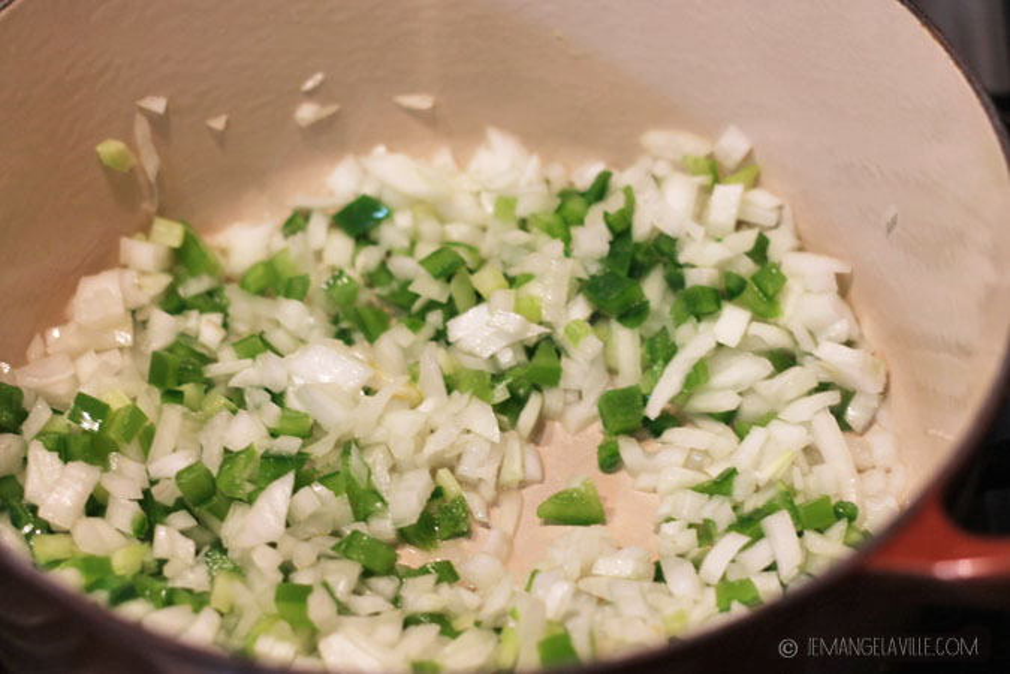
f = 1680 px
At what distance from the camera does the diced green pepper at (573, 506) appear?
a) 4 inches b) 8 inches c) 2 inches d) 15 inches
d
